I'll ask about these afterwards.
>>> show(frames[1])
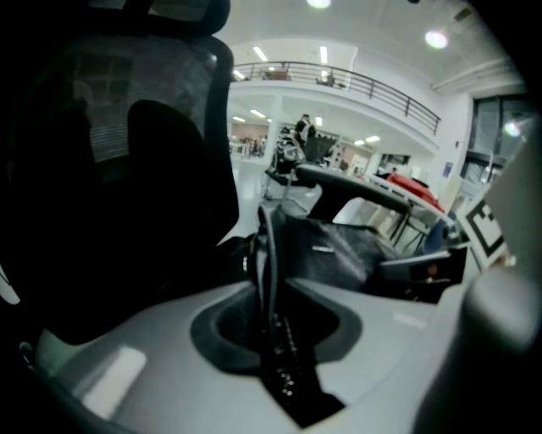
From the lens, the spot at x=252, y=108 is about 3.78 metres away.
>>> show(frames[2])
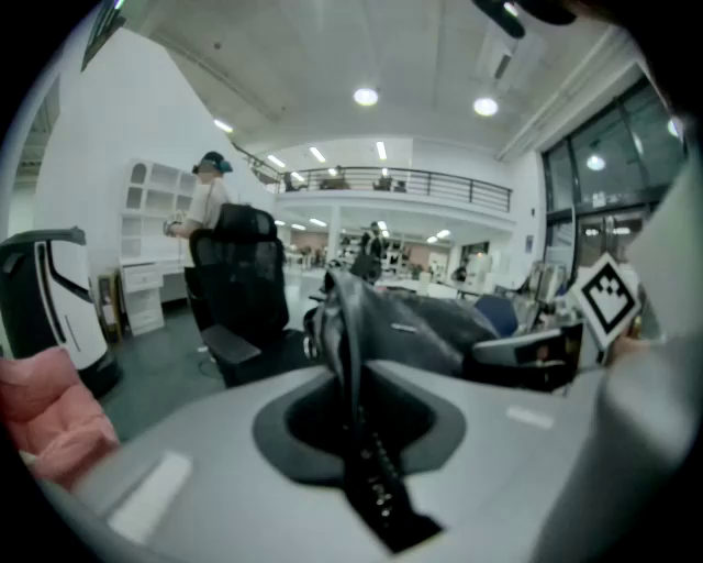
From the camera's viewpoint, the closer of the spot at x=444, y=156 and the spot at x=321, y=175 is the spot at x=444, y=156.
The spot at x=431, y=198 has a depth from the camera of 3.88 metres.
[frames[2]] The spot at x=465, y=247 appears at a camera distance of 5.13 metres.
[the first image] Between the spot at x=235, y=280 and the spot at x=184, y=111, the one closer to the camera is the spot at x=184, y=111.
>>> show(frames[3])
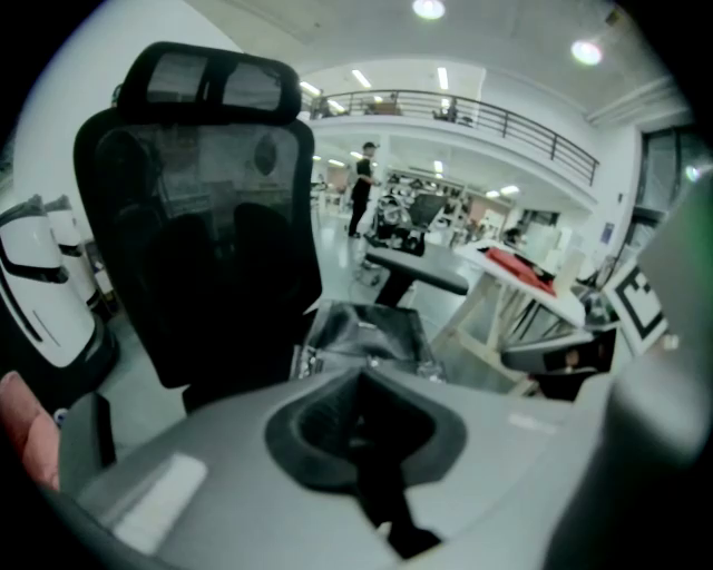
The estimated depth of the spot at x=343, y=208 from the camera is 4.75 metres.
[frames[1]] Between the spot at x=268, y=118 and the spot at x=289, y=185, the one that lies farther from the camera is the spot at x=268, y=118.
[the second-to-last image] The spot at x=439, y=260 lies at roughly 5.40 metres from the camera.
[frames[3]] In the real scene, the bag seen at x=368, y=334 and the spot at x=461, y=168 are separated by 4.93 metres, point to point.
